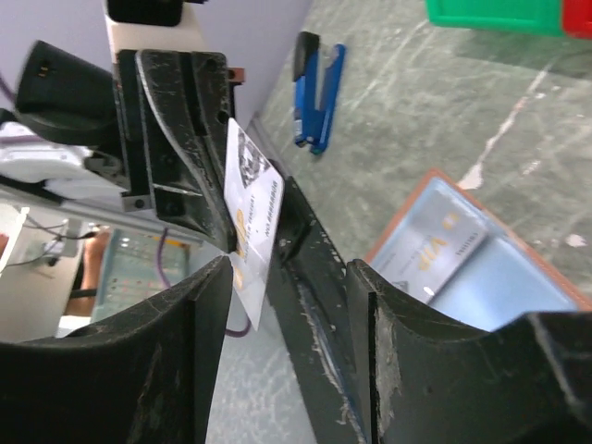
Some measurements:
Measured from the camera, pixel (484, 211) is 23.6 cm away.
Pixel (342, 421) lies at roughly 28.7 cm from the camera.
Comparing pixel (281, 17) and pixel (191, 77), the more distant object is pixel (281, 17).
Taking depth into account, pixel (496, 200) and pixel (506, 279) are 5.5 cm apart.
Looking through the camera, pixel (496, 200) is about 23.3 cm away.
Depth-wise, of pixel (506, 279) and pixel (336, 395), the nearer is pixel (506, 279).
